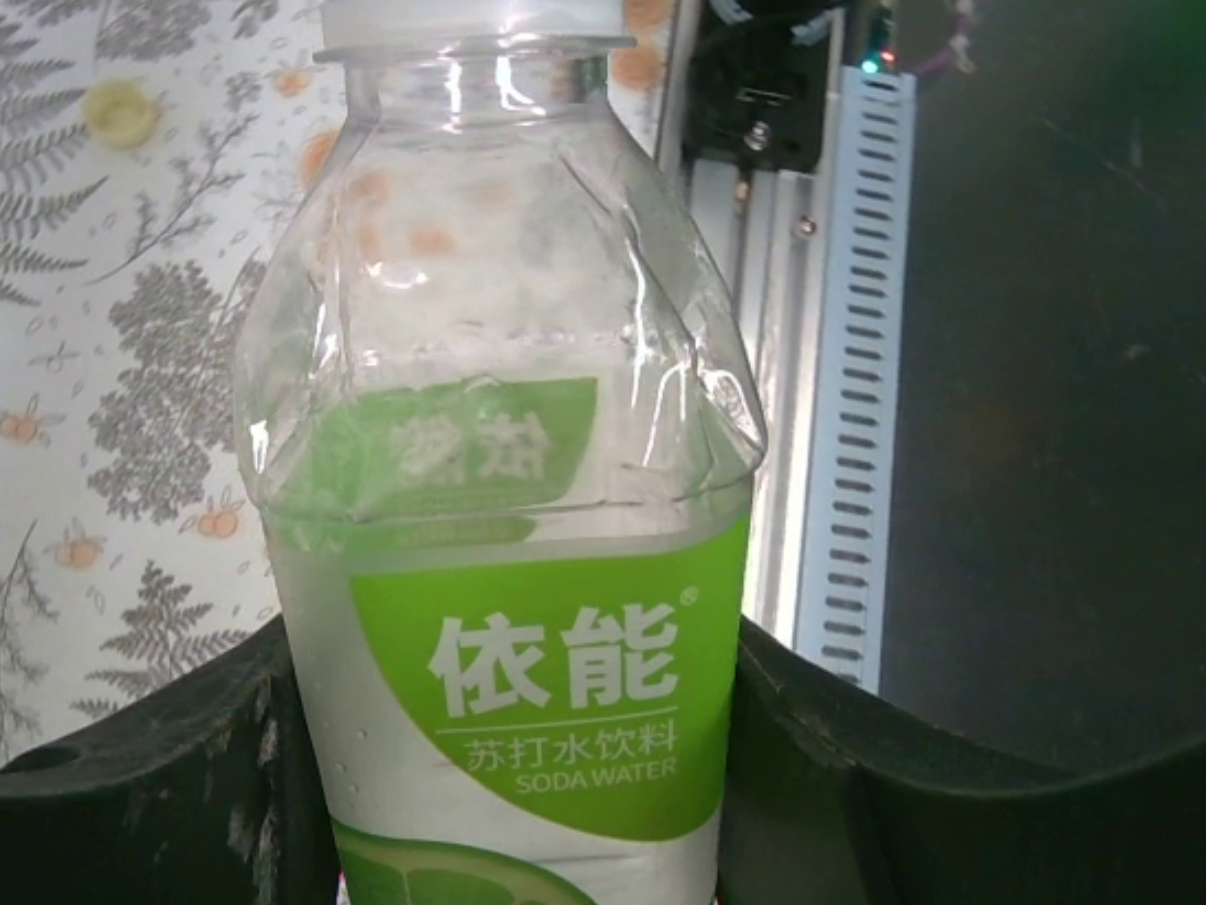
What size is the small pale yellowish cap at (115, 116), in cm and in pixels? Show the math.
True size ≈ 3.2 cm
Opposite edges: (96, 137), (142, 90)
Apparent size = √((142 − 96)² + (137 − 90)²) = 66 px
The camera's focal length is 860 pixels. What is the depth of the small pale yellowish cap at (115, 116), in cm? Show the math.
Depth = focal length × true size ÷ apparent size = 860 × 3.2 ÷ 66 = 41.7 cm
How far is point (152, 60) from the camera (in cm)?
41.5
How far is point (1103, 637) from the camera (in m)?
0.397
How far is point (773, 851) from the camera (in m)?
0.089
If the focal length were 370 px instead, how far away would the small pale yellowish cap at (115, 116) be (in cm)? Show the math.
Depth = focal length × true size ÷ apparent size = 370 × 3.2 ÷ 66 = 17.9 cm
